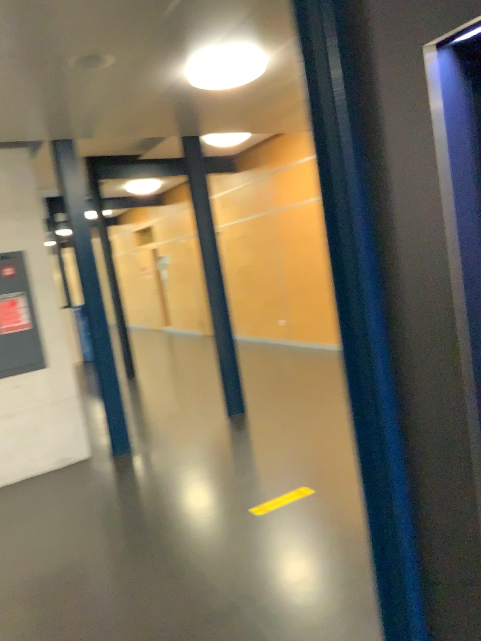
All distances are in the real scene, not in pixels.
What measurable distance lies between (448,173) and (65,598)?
97.5 inches

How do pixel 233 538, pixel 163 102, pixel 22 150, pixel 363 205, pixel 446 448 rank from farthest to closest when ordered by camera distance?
1. pixel 22 150
2. pixel 163 102
3. pixel 233 538
4. pixel 363 205
5. pixel 446 448

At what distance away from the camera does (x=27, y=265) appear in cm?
424

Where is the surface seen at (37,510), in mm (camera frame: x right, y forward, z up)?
(-1348, 3582, -1319)

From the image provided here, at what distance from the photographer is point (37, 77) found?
9.32 feet

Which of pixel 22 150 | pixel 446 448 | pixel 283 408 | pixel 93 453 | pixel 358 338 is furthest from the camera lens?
pixel 283 408

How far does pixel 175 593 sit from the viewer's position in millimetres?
2430

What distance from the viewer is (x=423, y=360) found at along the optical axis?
146 centimetres

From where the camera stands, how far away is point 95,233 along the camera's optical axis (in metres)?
4.30

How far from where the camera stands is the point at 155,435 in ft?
15.6

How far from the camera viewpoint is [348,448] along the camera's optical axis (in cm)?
381

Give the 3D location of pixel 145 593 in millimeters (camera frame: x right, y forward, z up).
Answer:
(-432, 2465, -1288)

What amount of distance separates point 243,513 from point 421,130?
2.40 meters

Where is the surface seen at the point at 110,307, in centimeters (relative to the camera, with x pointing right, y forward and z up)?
(-105, 437, 4)

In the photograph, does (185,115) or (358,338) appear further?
(185,115)

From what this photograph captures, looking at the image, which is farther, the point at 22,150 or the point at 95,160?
the point at 95,160

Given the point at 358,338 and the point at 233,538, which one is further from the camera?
the point at 233,538

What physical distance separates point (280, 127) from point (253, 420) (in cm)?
262

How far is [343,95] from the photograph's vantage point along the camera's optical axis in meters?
1.51

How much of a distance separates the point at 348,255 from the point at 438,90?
1.69 ft

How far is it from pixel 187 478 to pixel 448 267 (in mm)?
2827

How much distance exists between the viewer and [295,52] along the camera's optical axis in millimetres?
2998

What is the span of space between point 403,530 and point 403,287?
78 cm
